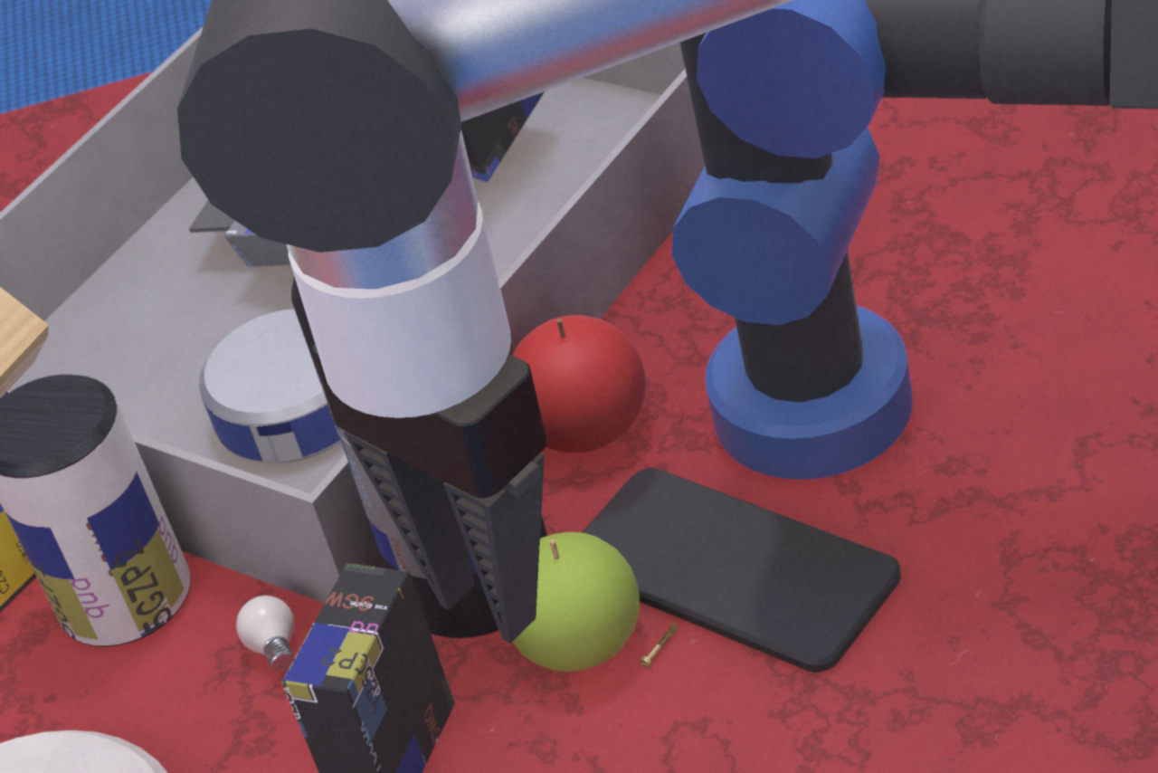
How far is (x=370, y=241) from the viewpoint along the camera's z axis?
77.9 centimetres

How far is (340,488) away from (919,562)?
0.264 meters

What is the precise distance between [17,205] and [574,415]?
0.354 metres

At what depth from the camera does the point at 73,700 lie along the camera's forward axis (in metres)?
1.151

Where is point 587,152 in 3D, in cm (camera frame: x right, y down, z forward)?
(0.5, -13.1, 138.3)

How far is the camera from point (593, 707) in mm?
1088

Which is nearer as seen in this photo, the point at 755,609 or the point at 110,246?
the point at 755,609

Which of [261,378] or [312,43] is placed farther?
[261,378]

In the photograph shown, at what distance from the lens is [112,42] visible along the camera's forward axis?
3.303 m

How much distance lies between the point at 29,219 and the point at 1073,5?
0.628 m

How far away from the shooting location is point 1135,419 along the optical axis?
1.154m

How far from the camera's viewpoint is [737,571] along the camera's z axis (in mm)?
1120

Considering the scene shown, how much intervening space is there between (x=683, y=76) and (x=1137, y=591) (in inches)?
15.02

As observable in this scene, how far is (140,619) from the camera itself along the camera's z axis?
116.0 cm

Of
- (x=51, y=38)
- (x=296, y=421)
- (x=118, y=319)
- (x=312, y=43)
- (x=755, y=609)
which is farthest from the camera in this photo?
(x=51, y=38)

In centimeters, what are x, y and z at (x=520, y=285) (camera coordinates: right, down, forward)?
(-2.8, -4.9, 120.9)

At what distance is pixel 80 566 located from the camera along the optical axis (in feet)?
3.707
